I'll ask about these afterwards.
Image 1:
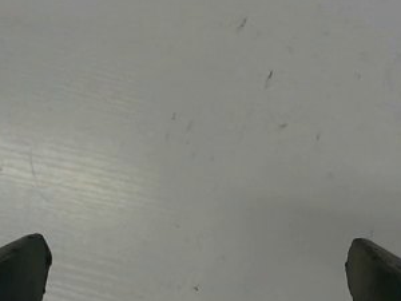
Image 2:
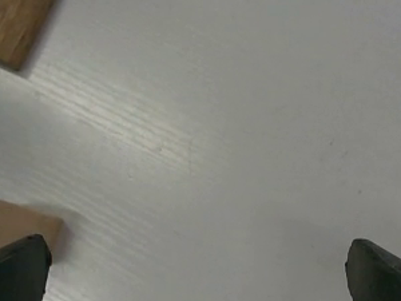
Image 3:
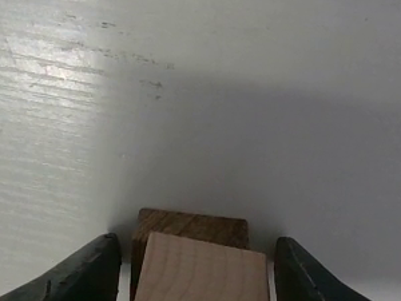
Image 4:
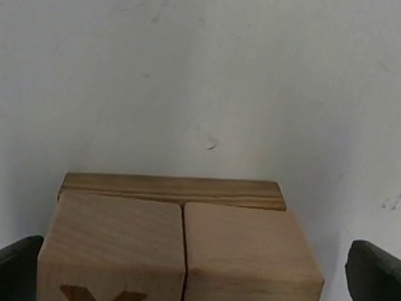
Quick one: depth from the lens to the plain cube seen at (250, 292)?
11.0 cm

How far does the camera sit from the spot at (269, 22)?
13.2 cm

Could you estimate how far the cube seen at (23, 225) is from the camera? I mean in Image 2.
29.0 cm

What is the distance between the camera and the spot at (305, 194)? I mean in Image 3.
14.0 cm

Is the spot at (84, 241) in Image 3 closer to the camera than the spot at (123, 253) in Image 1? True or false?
true

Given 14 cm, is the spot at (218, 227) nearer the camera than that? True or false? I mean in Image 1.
false

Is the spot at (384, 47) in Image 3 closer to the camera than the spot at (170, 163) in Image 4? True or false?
true

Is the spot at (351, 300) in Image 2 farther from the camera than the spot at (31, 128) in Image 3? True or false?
true

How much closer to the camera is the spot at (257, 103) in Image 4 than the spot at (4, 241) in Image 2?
14.8 cm

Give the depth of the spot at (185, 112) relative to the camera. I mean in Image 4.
14.0 cm

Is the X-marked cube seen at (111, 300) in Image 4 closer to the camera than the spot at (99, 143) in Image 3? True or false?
true

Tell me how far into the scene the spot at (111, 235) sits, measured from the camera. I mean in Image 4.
11.6 cm

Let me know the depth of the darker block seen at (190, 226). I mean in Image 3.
13.9 cm

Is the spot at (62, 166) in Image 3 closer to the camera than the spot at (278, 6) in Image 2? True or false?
true

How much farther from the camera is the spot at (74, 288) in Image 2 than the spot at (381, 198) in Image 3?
16.8 cm

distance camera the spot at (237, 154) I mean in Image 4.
14.6 cm

